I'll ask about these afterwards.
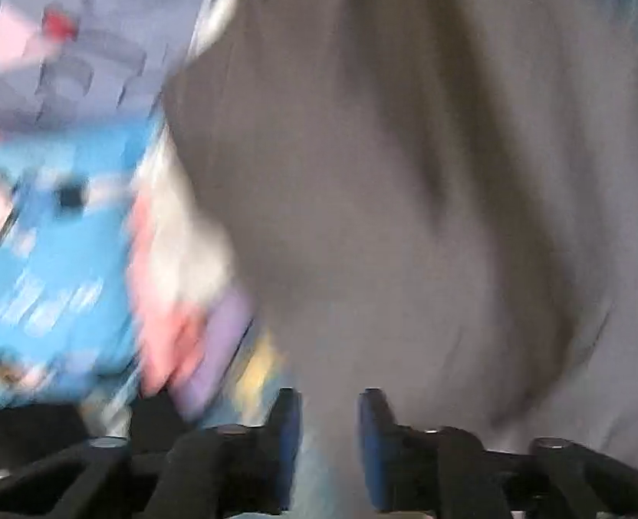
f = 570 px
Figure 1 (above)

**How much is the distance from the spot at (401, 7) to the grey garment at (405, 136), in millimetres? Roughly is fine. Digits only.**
70

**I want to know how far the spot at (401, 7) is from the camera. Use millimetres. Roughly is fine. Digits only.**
276

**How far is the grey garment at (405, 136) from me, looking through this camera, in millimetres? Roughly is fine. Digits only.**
280

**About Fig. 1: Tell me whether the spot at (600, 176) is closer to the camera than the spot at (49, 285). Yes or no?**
Yes

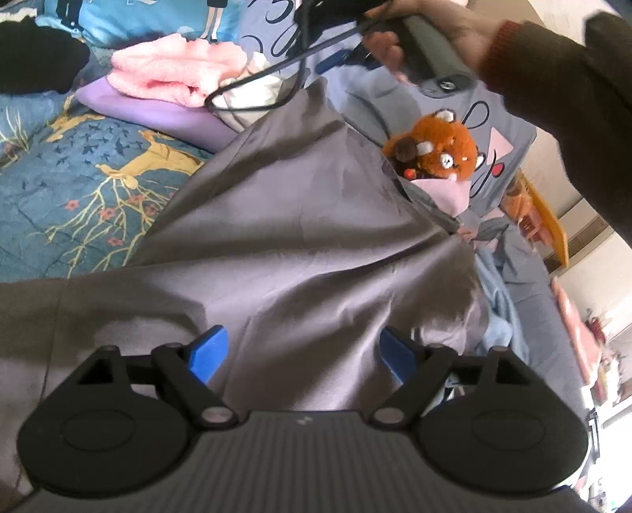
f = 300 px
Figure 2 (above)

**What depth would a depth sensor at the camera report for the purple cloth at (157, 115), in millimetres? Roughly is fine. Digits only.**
247

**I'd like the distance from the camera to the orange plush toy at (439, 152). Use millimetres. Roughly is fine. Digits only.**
463

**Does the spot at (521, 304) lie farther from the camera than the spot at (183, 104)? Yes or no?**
Yes

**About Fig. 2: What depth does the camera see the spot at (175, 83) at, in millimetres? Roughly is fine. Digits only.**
246

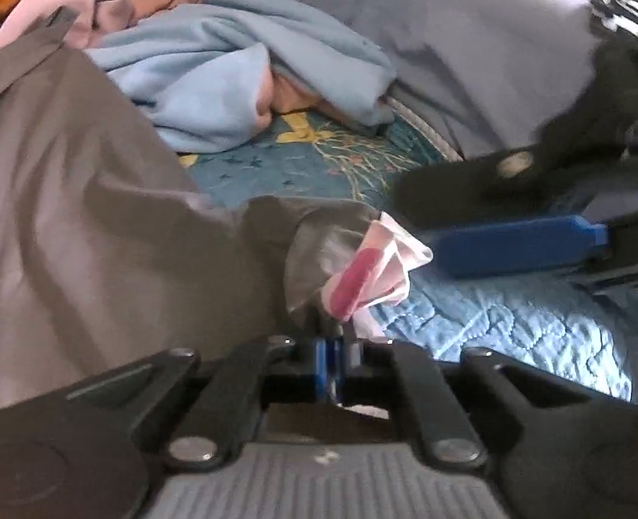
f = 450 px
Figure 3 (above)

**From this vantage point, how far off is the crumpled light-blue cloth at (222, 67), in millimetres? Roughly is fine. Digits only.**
317

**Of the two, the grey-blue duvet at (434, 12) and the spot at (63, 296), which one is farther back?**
grey-blue duvet at (434, 12)

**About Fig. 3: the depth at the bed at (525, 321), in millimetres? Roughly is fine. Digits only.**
267

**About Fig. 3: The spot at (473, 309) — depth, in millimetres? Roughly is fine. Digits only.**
268

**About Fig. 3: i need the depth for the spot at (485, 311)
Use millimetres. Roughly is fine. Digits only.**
270

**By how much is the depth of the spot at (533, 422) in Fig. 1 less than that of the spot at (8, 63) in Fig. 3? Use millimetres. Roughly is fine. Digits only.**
121

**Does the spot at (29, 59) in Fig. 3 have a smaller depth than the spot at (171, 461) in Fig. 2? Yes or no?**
No

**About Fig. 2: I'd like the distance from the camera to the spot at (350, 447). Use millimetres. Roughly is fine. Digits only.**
49

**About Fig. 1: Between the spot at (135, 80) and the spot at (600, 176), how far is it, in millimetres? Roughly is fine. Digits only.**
590

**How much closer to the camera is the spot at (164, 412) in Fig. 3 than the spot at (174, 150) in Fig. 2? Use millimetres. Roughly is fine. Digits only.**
173

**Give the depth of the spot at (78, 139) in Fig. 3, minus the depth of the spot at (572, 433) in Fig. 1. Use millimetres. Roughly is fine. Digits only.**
98

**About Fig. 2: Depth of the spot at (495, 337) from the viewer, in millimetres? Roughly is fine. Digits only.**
375

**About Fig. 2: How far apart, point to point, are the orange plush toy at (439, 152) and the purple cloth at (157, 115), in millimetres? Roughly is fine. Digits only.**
451

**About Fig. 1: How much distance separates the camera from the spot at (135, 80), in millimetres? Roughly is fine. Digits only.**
649

